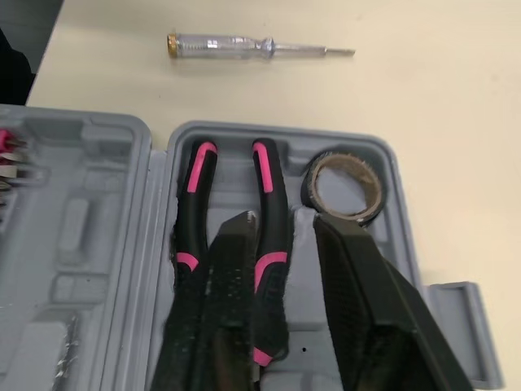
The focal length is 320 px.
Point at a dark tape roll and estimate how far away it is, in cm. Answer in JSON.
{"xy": [344, 162], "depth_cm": 17.2}
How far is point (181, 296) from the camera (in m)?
0.063
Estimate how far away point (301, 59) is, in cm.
21.7
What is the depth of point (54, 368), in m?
0.115
